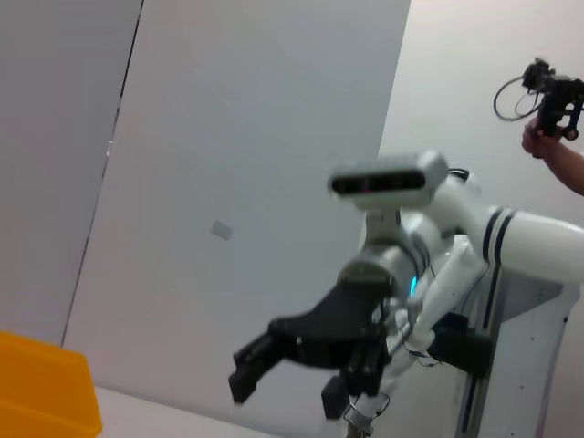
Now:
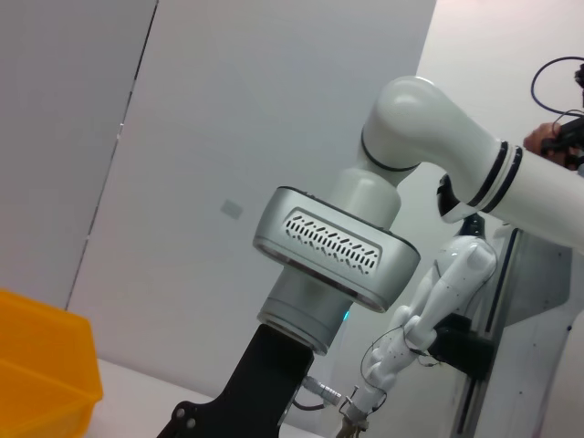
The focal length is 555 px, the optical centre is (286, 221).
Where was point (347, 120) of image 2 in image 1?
[328, 136]
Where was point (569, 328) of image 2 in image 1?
[566, 319]
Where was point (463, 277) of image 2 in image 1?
[456, 277]
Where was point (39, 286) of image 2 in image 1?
[35, 320]
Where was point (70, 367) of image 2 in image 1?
[69, 403]
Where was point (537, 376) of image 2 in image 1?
[536, 369]
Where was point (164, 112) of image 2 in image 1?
[148, 139]
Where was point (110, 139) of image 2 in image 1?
[96, 169]
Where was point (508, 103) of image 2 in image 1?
[490, 100]
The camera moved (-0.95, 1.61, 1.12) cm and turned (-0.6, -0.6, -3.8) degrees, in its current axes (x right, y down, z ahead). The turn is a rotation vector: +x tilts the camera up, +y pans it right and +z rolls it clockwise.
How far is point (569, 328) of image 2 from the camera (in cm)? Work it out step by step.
Match in image 1: (566, 319)
Lens distortion: small
Without the rotation = (566, 319) rotated by (0.6, 0.6, 3.8) degrees = (566, 332)
Parallax in y = 332 - 328 = 4 px, too small to triangulate
Estimated depth ≈ 188.8 cm
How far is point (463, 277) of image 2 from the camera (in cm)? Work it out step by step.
Match in image 1: (456, 277)
Lens distortion: small
Without the rotation = (456, 277) rotated by (0.6, 0.6, 3.8) degrees = (458, 283)
Parallax in y = 283 - 277 = 6 px, too small to triangulate
Estimated depth ≈ 178.6 cm
